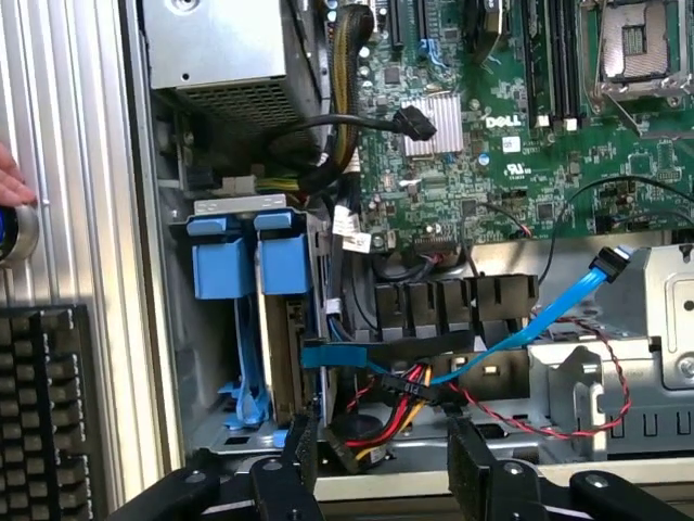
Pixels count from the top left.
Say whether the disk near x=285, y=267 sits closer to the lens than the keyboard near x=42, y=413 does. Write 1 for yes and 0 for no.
1

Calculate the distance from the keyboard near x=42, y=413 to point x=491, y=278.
36.4 centimeters

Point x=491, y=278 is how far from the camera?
26.2 centimeters

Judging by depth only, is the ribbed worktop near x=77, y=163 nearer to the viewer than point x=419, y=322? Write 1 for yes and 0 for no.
0

